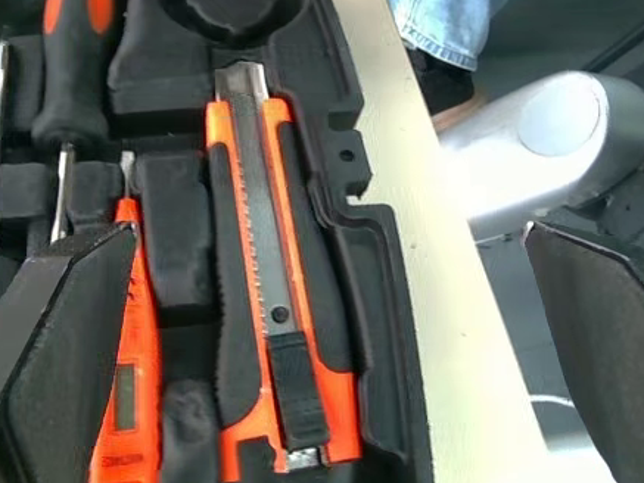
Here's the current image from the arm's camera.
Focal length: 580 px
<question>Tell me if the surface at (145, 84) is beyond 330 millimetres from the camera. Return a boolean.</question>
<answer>false</answer>
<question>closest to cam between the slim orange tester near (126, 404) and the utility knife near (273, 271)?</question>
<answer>the slim orange tester</answer>
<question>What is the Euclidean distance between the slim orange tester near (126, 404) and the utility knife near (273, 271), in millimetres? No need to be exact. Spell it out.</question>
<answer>fifty-three millimetres</answer>
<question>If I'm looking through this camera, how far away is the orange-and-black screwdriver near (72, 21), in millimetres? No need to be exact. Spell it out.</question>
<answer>two hundred one millimetres</answer>
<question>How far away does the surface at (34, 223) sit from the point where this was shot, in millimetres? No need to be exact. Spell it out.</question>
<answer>one hundred seventy millimetres</answer>
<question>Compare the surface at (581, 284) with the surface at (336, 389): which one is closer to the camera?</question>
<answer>the surface at (581, 284)</answer>
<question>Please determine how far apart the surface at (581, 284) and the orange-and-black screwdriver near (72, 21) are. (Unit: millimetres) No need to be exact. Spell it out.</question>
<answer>one hundred ninety millimetres</answer>
